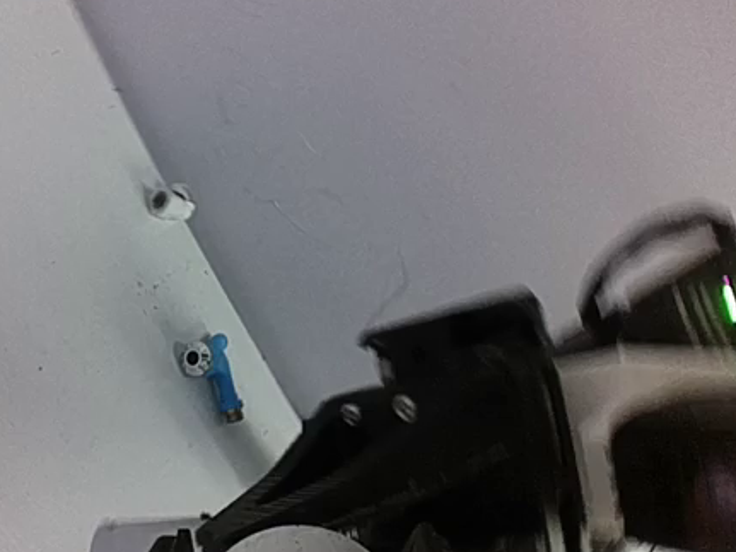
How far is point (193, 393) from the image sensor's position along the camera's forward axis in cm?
60.8

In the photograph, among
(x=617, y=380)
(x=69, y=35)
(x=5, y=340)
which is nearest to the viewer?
(x=617, y=380)

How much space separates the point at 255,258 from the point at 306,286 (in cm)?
7.8

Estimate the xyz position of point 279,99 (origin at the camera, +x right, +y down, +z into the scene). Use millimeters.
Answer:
(-110, -222, 704)

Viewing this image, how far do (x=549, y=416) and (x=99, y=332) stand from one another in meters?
0.473

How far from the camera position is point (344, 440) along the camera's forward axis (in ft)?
0.528

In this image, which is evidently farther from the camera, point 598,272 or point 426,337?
point 598,272

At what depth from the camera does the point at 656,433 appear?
0.383 feet

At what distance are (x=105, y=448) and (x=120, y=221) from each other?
267 millimetres

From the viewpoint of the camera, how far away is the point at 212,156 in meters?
0.737

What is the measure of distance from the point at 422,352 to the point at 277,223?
1.951ft

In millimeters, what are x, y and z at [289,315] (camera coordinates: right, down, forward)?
(-107, 54, 786)

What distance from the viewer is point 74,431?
1.410 ft

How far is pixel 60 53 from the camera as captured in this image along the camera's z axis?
60.6 cm

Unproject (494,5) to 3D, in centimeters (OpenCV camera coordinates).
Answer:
(15.6, -31.8, 63.1)

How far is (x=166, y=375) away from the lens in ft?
1.888

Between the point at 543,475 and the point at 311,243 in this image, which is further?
the point at 311,243

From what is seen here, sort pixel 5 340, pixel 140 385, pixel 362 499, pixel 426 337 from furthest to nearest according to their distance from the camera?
pixel 140 385 > pixel 5 340 > pixel 426 337 > pixel 362 499

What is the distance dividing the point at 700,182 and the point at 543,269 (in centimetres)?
23.6

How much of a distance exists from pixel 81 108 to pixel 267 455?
480 mm

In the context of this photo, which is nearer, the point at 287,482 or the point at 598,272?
the point at 287,482

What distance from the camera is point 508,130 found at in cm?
67.3

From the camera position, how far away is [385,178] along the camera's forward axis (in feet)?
2.342
